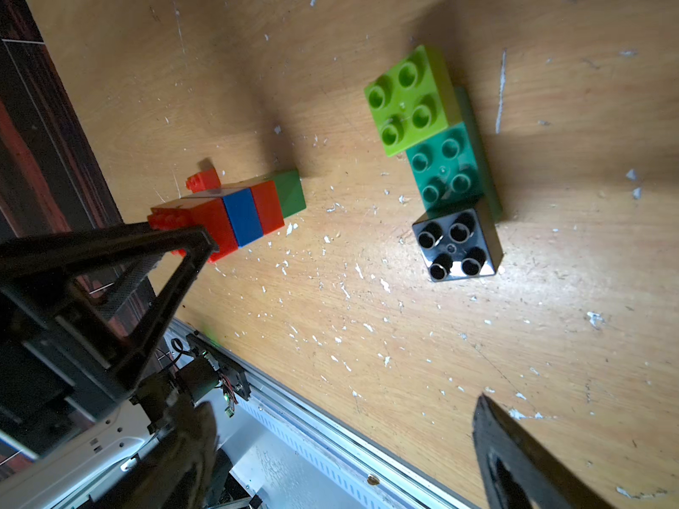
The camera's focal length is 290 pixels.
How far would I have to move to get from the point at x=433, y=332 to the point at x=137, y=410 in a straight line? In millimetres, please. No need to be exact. 453 millimetres
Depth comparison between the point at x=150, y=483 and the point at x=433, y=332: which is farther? The point at x=433, y=332
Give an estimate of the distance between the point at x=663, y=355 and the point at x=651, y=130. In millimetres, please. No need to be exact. 95 millimetres
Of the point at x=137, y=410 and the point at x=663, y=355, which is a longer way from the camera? The point at x=137, y=410
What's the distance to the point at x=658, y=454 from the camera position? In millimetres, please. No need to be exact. 148 millimetres
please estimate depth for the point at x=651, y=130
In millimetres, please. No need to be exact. 107 millimetres
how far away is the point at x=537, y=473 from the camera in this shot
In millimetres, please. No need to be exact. 65 millimetres
